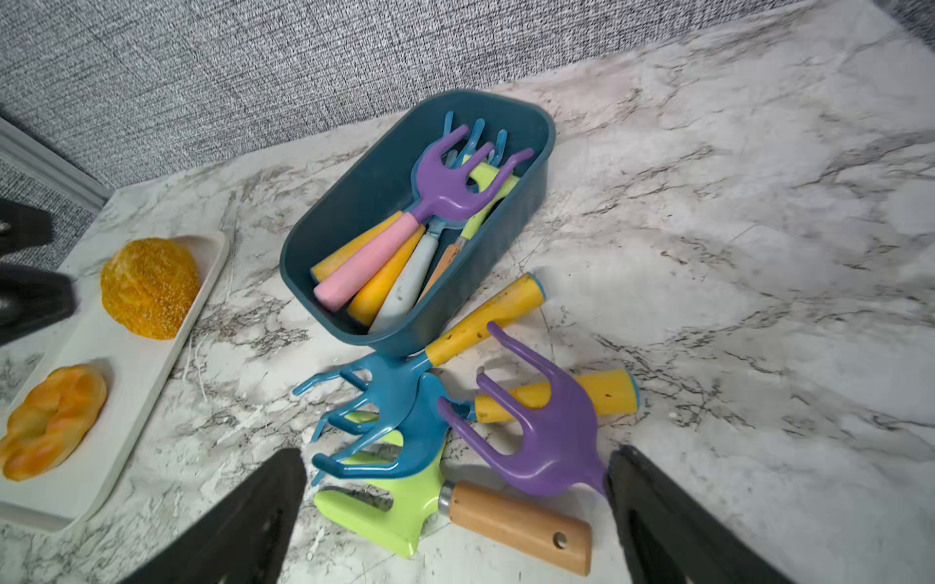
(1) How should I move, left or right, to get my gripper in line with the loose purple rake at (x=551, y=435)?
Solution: Should be right.
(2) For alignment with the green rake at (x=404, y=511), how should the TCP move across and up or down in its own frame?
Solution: To line the gripper up with the green rake at (x=404, y=511) in its own frame, it should move 3.4 cm to the left and 13.0 cm down.
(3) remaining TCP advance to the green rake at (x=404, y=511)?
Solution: I'd say 6.5 cm.
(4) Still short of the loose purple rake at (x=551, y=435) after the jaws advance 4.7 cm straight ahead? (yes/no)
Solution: yes
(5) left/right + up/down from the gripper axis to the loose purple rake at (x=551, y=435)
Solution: Move the gripper 5.7 cm to the right and 7.7 cm down.
